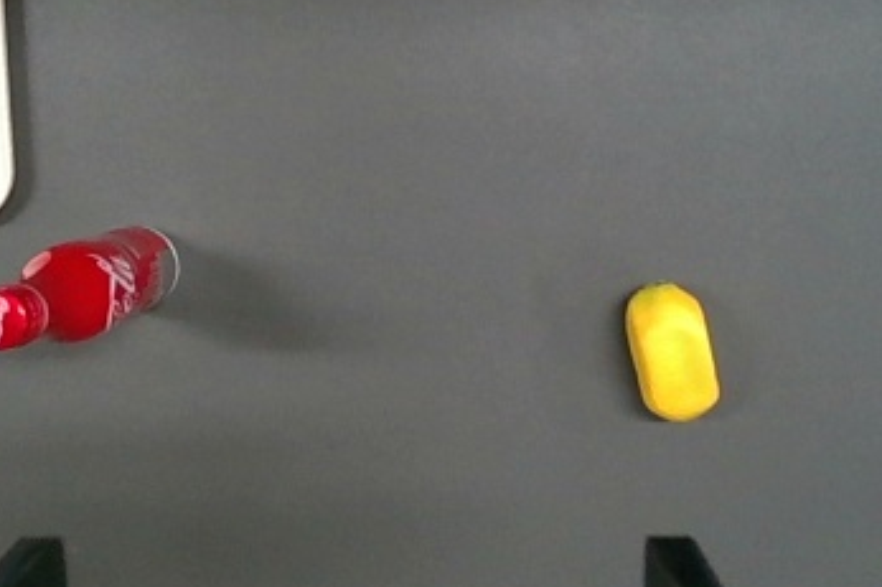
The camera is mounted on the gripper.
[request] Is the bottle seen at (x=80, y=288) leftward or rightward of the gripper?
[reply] Left, as far as I can tell.
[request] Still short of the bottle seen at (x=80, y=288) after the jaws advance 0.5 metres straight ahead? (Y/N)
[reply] N
